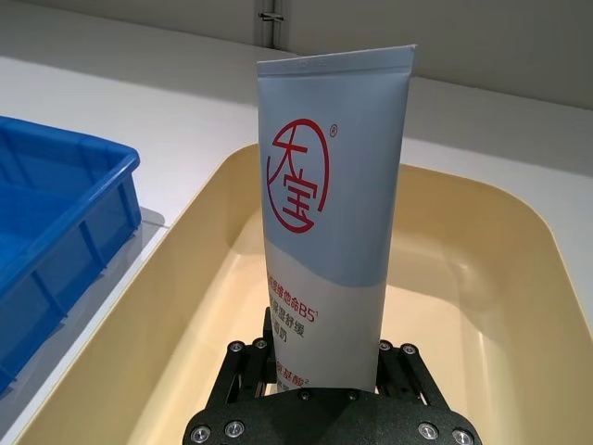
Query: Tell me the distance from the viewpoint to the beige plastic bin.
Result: 0.309 m
